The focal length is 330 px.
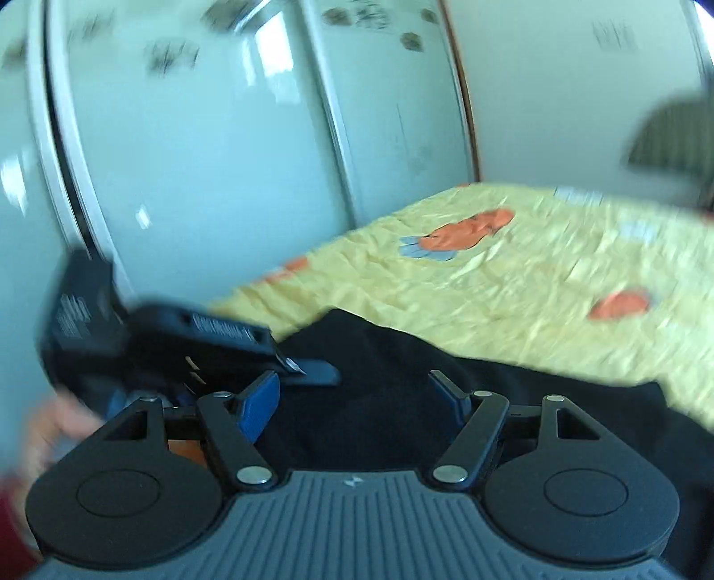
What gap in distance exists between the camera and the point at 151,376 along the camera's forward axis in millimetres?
171

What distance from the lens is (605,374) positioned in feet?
0.647

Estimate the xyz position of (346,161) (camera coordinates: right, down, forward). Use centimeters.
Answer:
(-1.7, -40.9, 93.8)

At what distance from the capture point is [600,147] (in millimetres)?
954

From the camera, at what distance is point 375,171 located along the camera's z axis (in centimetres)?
103.3

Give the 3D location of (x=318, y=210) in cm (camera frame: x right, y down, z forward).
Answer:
(-10.0, -26.1, 96.8)

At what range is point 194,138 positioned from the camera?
0.682 meters

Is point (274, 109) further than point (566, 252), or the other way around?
point (274, 109)

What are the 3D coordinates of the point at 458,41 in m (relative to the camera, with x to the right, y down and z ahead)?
(0.479, -1.170, 1.129)

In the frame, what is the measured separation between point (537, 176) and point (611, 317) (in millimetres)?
1274

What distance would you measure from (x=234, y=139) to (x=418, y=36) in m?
0.910

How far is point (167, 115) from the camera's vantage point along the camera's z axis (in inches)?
24.30

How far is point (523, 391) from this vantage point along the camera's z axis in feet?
0.625

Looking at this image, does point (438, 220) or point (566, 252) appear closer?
point (566, 252)

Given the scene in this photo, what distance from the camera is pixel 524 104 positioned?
1.108m

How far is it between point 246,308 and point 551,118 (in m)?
1.382

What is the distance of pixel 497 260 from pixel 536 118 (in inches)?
46.25

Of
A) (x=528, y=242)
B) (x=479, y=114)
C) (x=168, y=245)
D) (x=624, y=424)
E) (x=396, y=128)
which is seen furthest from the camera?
(x=479, y=114)

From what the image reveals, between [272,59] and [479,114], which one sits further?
[479,114]

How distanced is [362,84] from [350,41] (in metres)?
0.166

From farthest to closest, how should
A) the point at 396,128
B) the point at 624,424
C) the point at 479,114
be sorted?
the point at 479,114, the point at 396,128, the point at 624,424

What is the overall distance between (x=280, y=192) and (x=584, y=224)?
2.438 feet

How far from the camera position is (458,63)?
1.181 meters
